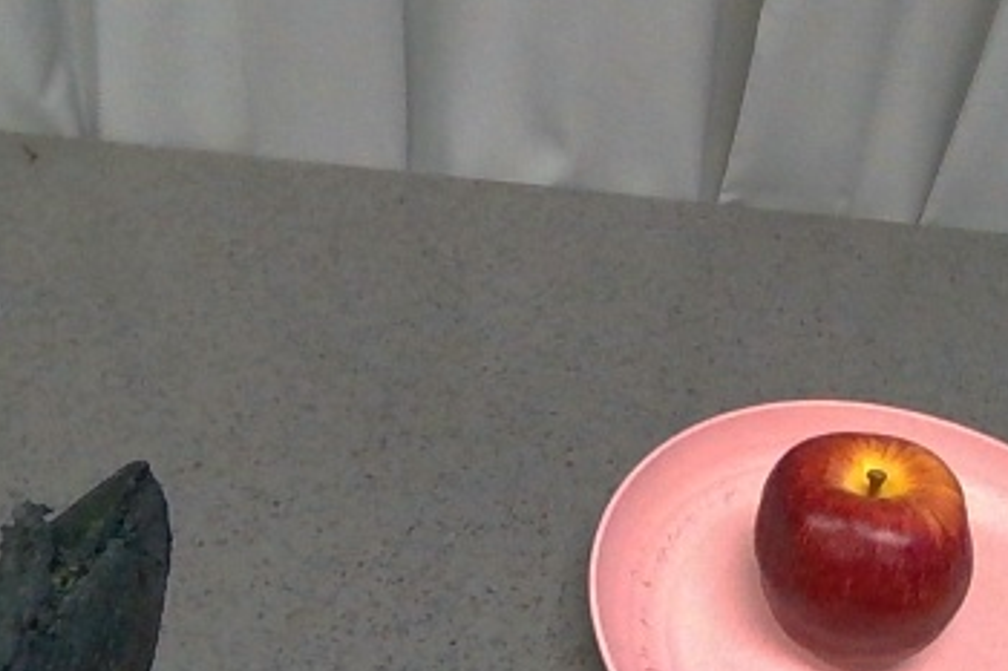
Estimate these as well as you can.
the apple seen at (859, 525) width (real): 7.4 cm.
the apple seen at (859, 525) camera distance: 39.3 cm.
